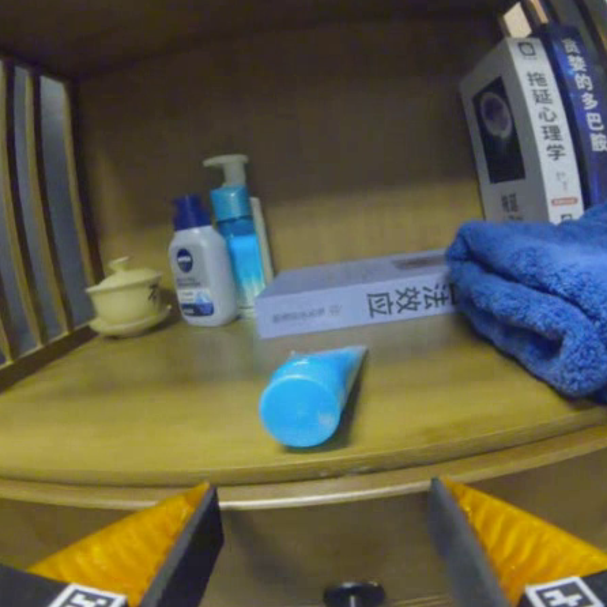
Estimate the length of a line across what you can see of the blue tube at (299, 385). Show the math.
Real span ≈ 3.0 cm
Edges: (273, 375), (346, 404)
Span in pixels = sqrt((346 - 273)^2 + (404 - 375)^2) = 79 px
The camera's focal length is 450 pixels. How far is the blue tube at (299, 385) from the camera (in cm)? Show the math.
Distance = focal length * real span / span in pixels = 450 * 3.0 / 79 = 17.1 cm
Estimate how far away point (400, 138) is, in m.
0.46
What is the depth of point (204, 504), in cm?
12.8
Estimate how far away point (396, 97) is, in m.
0.44
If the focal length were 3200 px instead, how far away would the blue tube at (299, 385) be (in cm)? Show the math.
Distance = focal length * real span / span in pixels = 3200 * 3.0 / 79 = 121.5 cm
